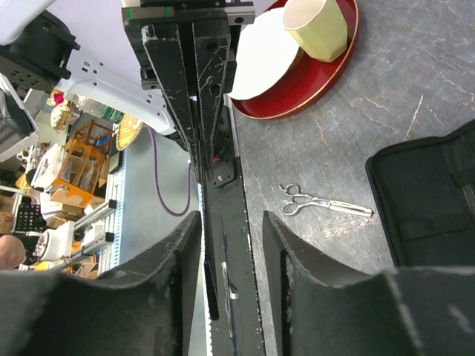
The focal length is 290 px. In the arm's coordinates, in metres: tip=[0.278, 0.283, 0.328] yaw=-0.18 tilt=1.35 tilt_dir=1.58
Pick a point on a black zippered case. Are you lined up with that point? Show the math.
Black zippered case: at (421, 178)
Going straight down, the gripper lands at: (387, 270)
Offset right in the picture ≈ 0.066 m
Offset up in the picture ≈ 0.107 m
Picture right, in the arm's axes = (cos(yaw), sin(yaw)) = (cos(-0.18), sin(-0.18)) = (0.984, -0.179)
Picture up, in the arm's axes = (-sin(yaw), cos(yaw)) = (0.179, 0.984)
Move = offset right × picture right + offset up × picture up = 0.066 × (0.984, -0.179) + 0.107 × (0.179, 0.984) = (0.084, 0.093) m
New position = tip + move = (0.278, 0.283) + (0.084, 0.093) = (0.362, 0.376) m
Length of the move = √(0.084² + 0.093²) = 0.125 m
Lined up (within 0.02 m)? 0.125 ≥ 0.02, so no
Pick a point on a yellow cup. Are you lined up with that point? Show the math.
Yellow cup: at (315, 22)
Going straight down, the gripper lands at: (387, 270)
Offset right in the picture ≈ -0.003 m
Offset up in the picture ≈ 0.349 m
Picture right, in the arm's axes = (cos(yaw), sin(yaw)) = (cos(-0.18), sin(-0.18)) = (0.984, -0.179)
Picture up, in the arm's axes = (-sin(yaw), cos(yaw)) = (0.179, 0.984)
Move = offset right × picture right + offset up × picture up = -0.003 × (0.984, -0.179) + 0.349 × (0.179, 0.984) = (0.060, 0.344) m
New position = tip + move = (0.278, 0.283) + (0.060, 0.344) = (0.338, 0.627) m
Length of the move = √(0.060² + 0.344²) = 0.349 m
Lined up (within 0.02 m)? 0.349 ≥ 0.02, so no
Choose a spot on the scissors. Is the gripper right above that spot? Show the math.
Scissors: at (292, 207)
Going straight down, the gripper lands at: (387, 270)
Offset right in the picture ≈ -0.130 m
Offset up in the picture ≈ 0.115 m
Picture right, in the arm's axes = (cos(yaw), sin(yaw)) = (cos(-0.18), sin(-0.18)) = (0.984, -0.179)
Picture up, in the arm's axes = (-sin(yaw), cos(yaw)) = (0.179, 0.984)
Move = offset right × picture right + offset up × picture up = -0.130 × (0.984, -0.179) + 0.115 × (0.179, 0.984) = (-0.107, 0.136) m
New position = tip + move = (0.278, 0.283) + (-0.107, 0.136) = (0.171, 0.419) m
Length of the move = √((-0.107)² + 0.136²) = 0.173 m
Lined up (within 0.02 m)? 0.173 ≥ 0.02, so no
